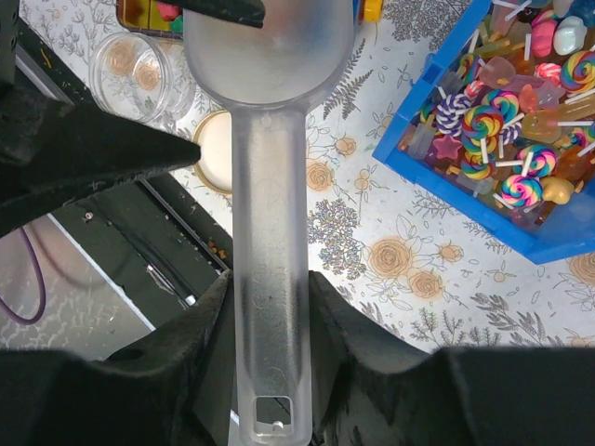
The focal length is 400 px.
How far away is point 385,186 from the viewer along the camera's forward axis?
1.267 feet

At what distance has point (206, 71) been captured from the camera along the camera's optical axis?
13.3 cm

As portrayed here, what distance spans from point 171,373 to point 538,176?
1.061ft

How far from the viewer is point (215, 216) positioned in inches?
17.24

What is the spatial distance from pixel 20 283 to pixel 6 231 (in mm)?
510

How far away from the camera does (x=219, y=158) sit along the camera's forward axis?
1.378 feet

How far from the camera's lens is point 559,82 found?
291 millimetres

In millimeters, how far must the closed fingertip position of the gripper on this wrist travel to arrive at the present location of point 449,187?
219

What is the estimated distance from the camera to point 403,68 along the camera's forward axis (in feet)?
1.19

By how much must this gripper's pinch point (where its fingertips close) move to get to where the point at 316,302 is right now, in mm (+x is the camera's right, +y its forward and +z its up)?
(14, -38, -2)

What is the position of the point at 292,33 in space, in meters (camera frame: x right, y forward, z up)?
(-0.002, 0.130, 0.061)

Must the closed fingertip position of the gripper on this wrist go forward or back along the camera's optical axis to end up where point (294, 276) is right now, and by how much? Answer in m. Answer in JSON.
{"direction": "back", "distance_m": 0.023}

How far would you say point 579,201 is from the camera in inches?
11.49

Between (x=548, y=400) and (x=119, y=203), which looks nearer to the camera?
(x=548, y=400)

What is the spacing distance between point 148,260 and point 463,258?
13.57 inches

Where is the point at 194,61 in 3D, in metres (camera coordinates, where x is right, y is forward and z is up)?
(-0.035, 0.135, 0.055)

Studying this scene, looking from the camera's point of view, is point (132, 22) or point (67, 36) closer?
point (132, 22)

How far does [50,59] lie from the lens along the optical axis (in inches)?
18.03

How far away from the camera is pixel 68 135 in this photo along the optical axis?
14.8 centimetres

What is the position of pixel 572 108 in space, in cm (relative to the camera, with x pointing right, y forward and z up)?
(19.1, 29.0, 8.0)

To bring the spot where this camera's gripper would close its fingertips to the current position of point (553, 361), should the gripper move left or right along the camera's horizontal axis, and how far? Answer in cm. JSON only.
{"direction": "right", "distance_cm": 3.0}

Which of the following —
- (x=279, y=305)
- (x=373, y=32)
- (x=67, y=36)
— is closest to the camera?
(x=279, y=305)

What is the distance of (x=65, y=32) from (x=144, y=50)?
0.11 metres

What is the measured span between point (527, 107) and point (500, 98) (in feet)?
0.06

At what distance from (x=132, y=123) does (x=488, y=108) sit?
0.806ft

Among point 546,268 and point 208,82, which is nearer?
point 208,82

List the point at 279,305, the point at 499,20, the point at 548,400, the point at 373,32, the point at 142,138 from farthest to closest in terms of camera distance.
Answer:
the point at 373,32
the point at 499,20
the point at 142,138
the point at 279,305
the point at 548,400
